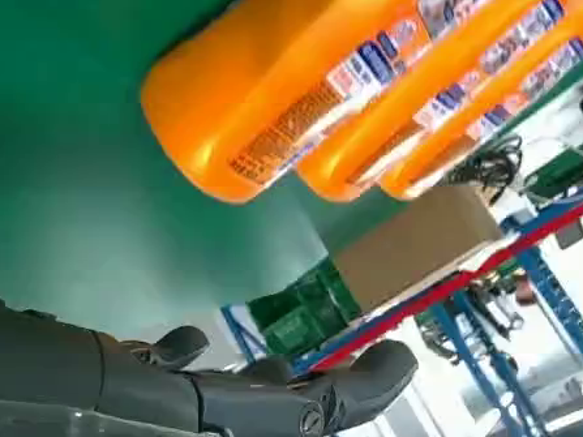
Input: Taking depth into account, what's the distance between point (282, 102) and point (275, 103)? A rough figure will do. Reply in plain English.
Output: About 3 millimeters apart.
Input: How distant is point (281, 153) from point (198, 107)? A rough figure will do. Reply in plain English.
Output: Around 48 millimeters, point to point.
Input: depth from camera for point (275, 103)
A rough figure will do. Reply in plain English.
Output: Estimated at 261 millimeters.
Input: So how far away from us is point (282, 102) in this picture? A rough figure will do. Reply in plain English.
Output: 261 millimeters.
Input: How much distance separates the camera from point (281, 153)? A rough figure will do. Reply in plain English.
Output: Maybe 285 millimeters.
